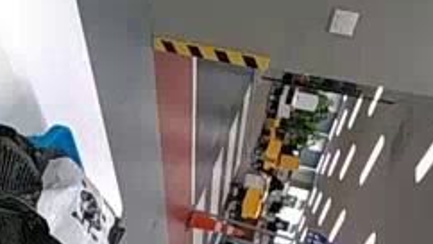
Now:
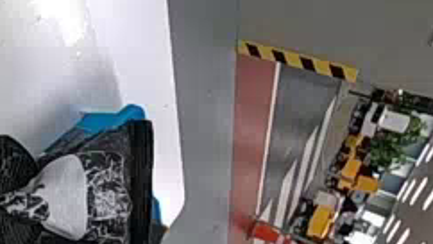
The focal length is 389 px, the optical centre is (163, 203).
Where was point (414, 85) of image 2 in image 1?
[318, 71]
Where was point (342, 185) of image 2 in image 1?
[268, 166]
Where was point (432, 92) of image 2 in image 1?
[334, 75]
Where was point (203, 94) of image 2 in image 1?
[125, 94]
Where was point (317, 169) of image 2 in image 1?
[243, 154]
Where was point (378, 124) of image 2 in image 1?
[292, 105]
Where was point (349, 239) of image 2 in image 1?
[280, 215]
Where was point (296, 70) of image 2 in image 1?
[211, 63]
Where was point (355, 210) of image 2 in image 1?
[281, 188]
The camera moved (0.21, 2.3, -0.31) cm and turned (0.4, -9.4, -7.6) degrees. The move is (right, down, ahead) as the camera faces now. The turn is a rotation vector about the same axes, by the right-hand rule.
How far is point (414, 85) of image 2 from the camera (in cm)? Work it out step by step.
Same point in image 1: (318, 71)
Lens distortion: small
Without the rotation = (318, 71) rotated by (-0.4, 9.4, 7.6) degrees = (415, 90)
Parallax in y = 90 − 85 = 5 px, too small to triangulate
Estimated depth ≈ 215.9 cm
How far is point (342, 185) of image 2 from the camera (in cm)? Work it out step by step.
Same point in image 1: (268, 166)
Lens distortion: small
Without the rotation = (268, 166) rotated by (-0.4, 9.4, 7.6) degrees = (344, 186)
Parallax in x = 344 − 342 = 2 px, too small to triangulate
Estimated depth ≈ 905.3 cm
